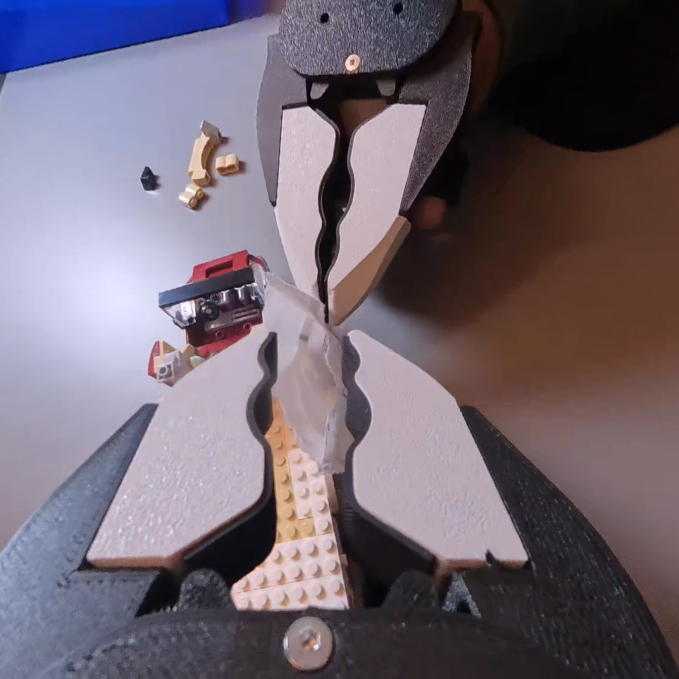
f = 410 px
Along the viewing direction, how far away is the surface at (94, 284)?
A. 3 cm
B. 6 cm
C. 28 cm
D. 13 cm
C. 28 cm
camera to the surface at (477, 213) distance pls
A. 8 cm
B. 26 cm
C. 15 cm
B. 26 cm
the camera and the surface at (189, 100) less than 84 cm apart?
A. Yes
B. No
A. Yes
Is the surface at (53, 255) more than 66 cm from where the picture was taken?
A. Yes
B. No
B. No
